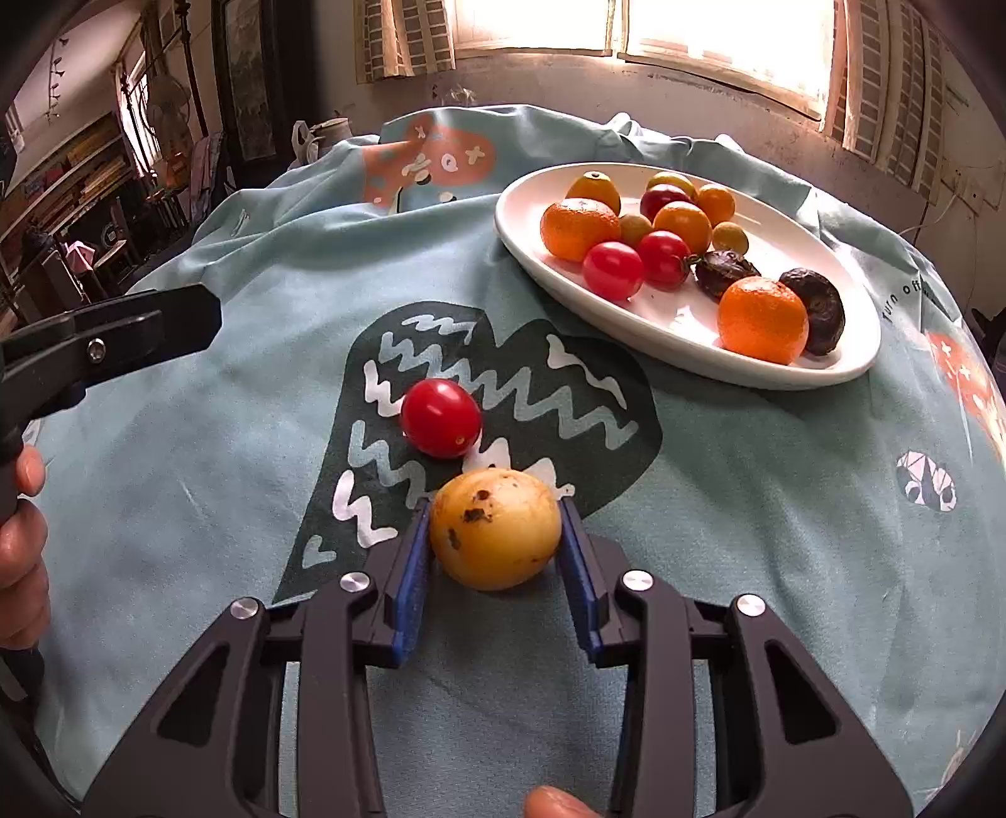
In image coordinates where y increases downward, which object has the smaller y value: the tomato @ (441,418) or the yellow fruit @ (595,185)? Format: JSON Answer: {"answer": "the yellow fruit"}
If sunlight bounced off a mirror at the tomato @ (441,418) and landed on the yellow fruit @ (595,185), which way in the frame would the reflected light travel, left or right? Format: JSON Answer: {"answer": "right"}
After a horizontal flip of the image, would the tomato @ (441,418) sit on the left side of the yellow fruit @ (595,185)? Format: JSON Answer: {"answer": "no"}
